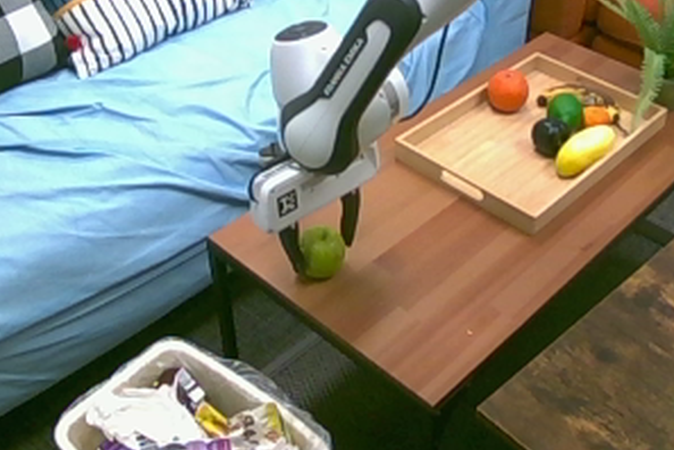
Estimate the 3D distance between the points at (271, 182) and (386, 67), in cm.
27.9
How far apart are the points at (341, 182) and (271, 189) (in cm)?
12.0
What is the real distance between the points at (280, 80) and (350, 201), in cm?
23.5
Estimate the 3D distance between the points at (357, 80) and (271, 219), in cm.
28.2
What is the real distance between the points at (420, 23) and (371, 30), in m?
0.053
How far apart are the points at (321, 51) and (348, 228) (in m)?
0.307
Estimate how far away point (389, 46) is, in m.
0.930
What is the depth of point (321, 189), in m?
1.202
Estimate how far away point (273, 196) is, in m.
1.146
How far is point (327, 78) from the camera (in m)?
0.975
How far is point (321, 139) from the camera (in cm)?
99.9
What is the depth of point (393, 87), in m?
1.076
